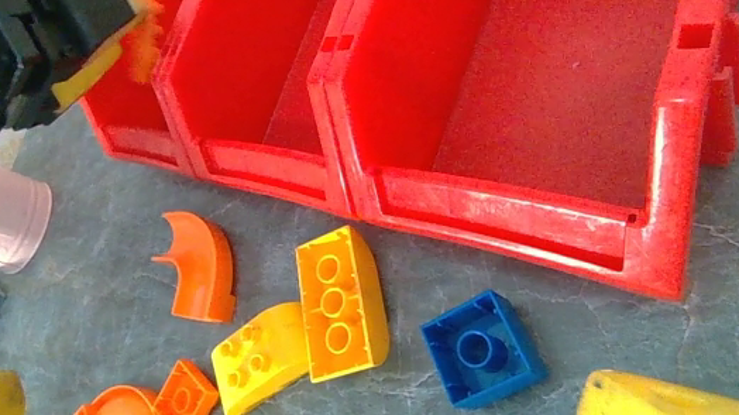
Q1. In a nearest-first ordering of the blue brick at x=484, y=353 and the orange block at x=186, y=400 by distance from the camera, would placing the orange block at x=186, y=400 second be wrong or correct?
A1. correct

Q2. If a cursor that belongs on the blue brick at x=484, y=353 sat on the orange block at x=186, y=400 instead, which way would it be off, left or right?
A2. left

Q3. Swiping the orange block at x=186, y=400 toward the gripper: right or left, from the camera's view?
A3. right

Q4. With equal real widths, which would appear narrower in the image: the orange block at x=186, y=400 or the blue brick at x=484, y=353?
A4. the orange block

